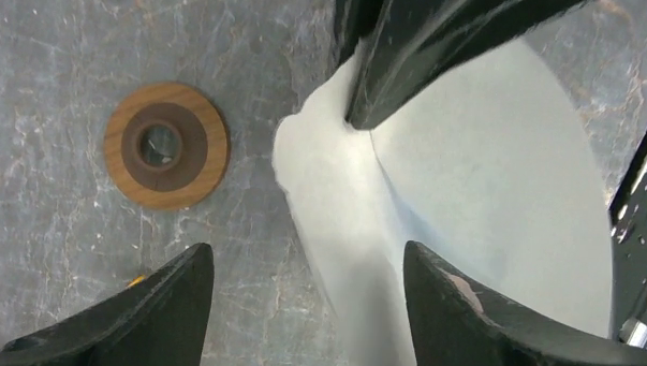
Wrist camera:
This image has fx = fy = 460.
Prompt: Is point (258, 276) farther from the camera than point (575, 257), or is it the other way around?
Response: Point (258, 276)

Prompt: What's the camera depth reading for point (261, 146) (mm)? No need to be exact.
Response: 368 millimetres

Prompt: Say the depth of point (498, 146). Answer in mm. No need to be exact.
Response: 148 millimetres

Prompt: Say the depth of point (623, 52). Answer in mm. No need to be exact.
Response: 356 millimetres

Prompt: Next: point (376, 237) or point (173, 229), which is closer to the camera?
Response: Point (376, 237)

